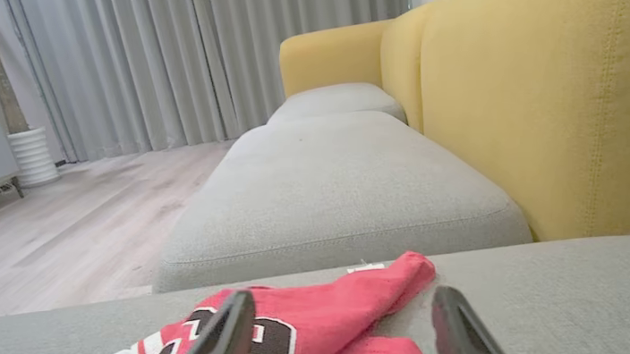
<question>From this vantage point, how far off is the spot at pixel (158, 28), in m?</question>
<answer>3.59</answer>
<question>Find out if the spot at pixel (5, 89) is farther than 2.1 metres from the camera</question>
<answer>Yes.</answer>
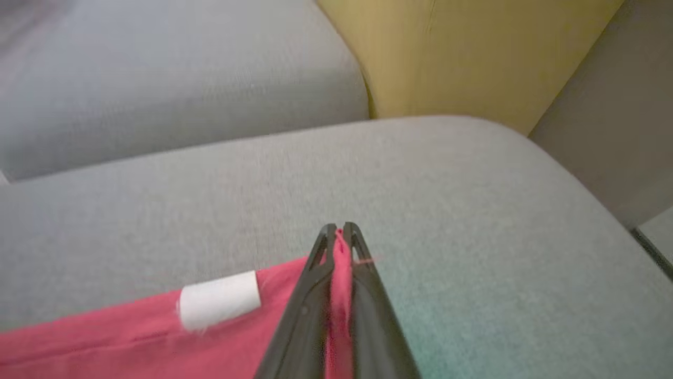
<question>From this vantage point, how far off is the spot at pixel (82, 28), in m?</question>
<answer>0.41</answer>
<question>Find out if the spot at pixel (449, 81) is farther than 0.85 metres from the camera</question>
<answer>No.</answer>
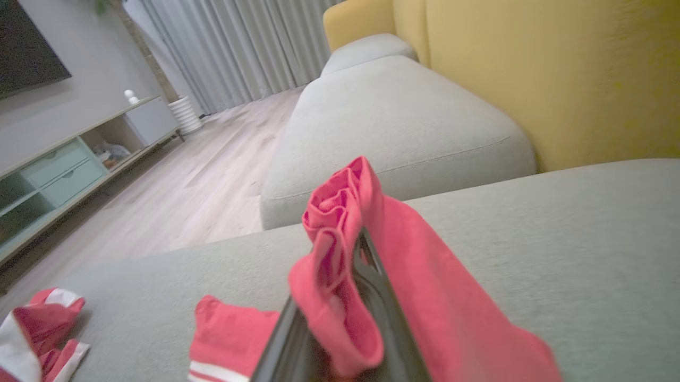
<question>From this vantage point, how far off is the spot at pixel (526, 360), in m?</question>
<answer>0.14</answer>
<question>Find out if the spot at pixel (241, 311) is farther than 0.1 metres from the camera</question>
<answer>Yes.</answer>
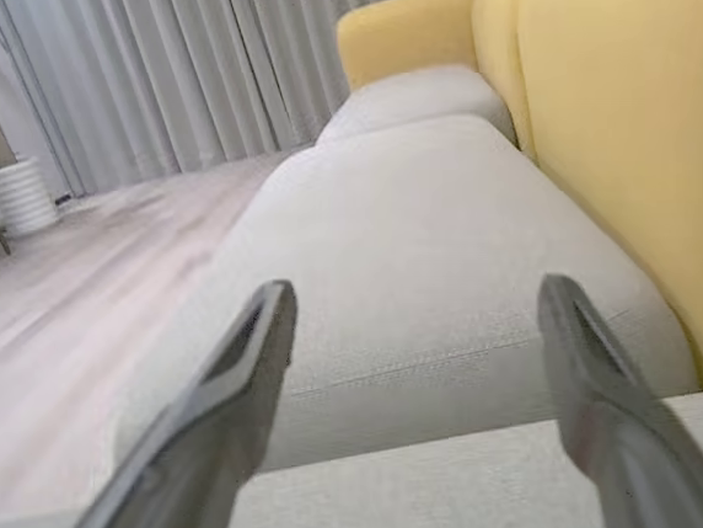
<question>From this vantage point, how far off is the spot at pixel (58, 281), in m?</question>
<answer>2.32</answer>
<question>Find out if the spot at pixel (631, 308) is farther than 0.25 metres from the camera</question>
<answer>Yes.</answer>
